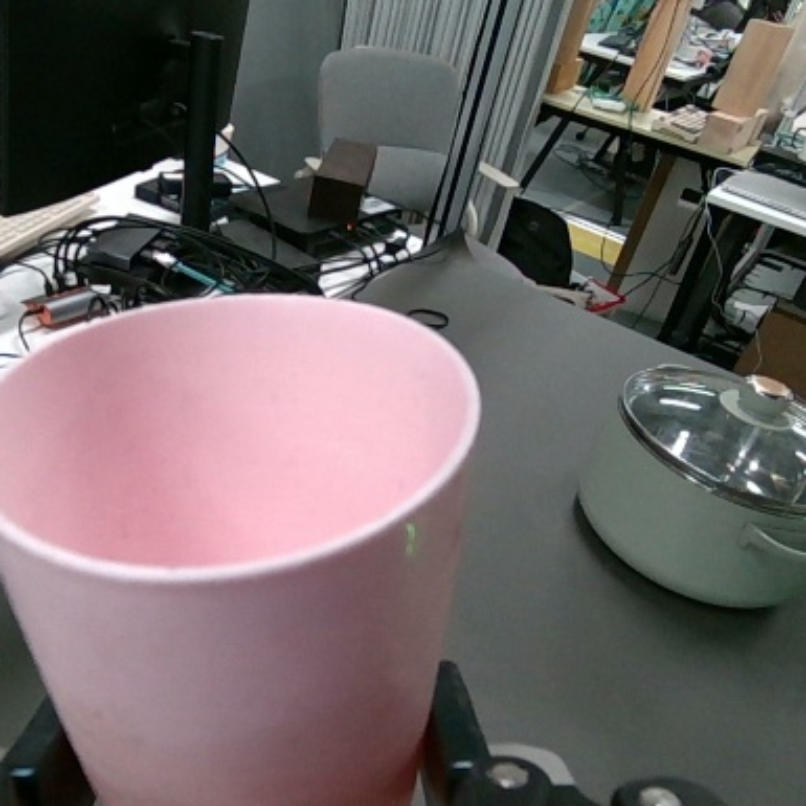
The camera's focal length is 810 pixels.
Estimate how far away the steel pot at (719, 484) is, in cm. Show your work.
True size ≈ 21.5 cm
Edge pixels: (658, 581), (782, 384)
Size in the image = sqrt((782 - 658)^2 + (581 - 384)^2) = 233 px
Distance from the camera = focal length * true size / size in the image = 810 * 21.5 / 233 = 74.7 cm
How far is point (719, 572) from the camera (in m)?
0.735
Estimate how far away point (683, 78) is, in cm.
254.1
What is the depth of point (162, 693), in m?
0.096
